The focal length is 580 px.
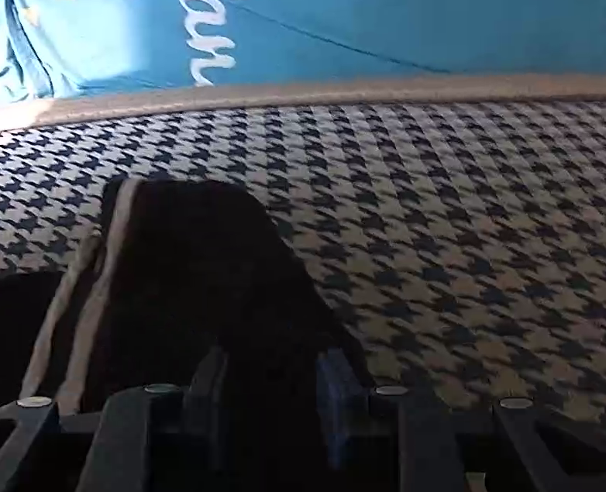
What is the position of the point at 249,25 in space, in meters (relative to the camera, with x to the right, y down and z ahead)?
(-0.043, -0.183, 0.455)

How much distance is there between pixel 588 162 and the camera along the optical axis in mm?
369

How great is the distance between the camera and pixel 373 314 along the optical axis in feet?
0.839

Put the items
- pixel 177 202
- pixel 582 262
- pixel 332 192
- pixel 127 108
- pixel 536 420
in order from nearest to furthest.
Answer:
1. pixel 536 420
2. pixel 177 202
3. pixel 582 262
4. pixel 332 192
5. pixel 127 108

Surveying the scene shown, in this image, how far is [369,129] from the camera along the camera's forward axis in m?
0.402

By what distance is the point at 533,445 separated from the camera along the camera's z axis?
2.94 inches

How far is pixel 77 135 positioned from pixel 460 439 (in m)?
0.392

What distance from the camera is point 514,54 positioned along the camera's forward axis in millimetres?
486

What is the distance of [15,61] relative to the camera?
0.432 meters

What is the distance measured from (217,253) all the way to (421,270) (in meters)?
0.111

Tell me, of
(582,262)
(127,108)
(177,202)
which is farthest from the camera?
(127,108)

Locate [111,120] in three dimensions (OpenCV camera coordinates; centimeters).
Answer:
(-15.0, -9.9, 43.1)

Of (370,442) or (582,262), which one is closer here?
(370,442)

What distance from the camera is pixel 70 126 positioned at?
0.419 metres

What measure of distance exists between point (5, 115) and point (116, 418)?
0.434 meters

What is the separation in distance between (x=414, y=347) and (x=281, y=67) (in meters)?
0.306

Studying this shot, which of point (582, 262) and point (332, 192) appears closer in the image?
point (582, 262)

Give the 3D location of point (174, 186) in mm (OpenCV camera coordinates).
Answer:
(-54, -25, 237)

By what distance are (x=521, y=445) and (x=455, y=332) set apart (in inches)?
6.86

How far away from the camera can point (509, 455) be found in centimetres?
7.5

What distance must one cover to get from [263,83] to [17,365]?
13.03 inches

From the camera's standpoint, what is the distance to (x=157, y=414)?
0.288 feet
